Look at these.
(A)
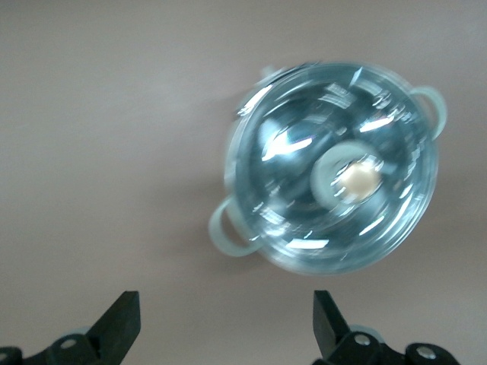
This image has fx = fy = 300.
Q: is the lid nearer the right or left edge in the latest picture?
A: right
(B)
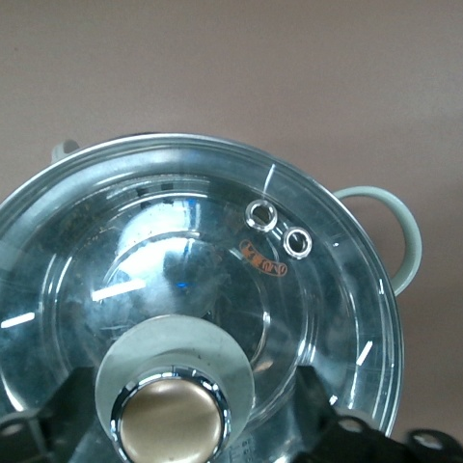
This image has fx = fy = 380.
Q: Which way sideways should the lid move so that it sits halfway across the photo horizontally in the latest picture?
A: right
